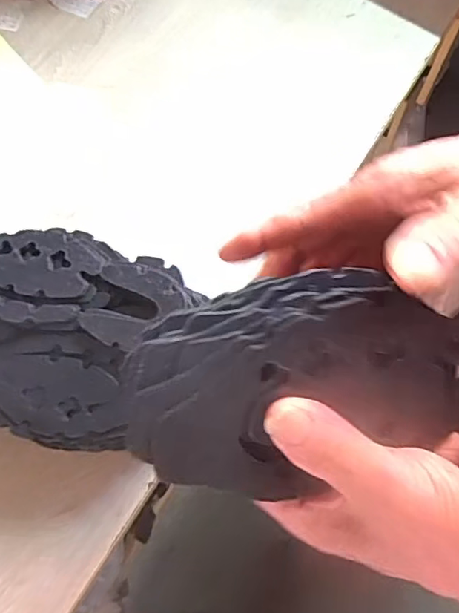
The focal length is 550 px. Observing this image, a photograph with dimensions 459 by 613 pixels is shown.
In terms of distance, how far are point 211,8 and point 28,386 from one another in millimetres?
491

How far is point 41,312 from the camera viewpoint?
0.45m

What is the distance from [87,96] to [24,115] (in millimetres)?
72

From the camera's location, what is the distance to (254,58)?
2.134 ft

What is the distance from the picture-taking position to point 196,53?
64.8cm

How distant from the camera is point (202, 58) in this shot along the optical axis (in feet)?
2.13

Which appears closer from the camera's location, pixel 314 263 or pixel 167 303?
pixel 314 263

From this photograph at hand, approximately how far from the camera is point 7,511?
0.51 m

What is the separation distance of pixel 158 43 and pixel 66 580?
55.6 centimetres

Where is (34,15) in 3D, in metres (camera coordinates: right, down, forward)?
(-0.240, -0.361, 0.666)

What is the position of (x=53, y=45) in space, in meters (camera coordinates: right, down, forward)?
(-0.210, -0.315, 0.648)

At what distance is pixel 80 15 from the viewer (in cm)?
66.6

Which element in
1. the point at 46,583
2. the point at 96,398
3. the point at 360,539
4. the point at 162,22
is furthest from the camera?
the point at 162,22

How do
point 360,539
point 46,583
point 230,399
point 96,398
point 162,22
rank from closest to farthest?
point 230,399 → point 360,539 → point 96,398 → point 46,583 → point 162,22

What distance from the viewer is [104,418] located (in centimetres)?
44.4

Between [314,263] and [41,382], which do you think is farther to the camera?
[41,382]

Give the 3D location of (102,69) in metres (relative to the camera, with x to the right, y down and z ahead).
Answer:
(-0.149, -0.283, 0.639)

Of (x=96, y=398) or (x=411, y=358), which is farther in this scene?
(x=96, y=398)

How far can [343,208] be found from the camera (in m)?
0.24

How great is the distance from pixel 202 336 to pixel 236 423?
0.04m

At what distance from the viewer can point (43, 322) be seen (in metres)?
0.45

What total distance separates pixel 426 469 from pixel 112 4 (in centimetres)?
67.1

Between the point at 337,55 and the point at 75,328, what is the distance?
18.01 inches
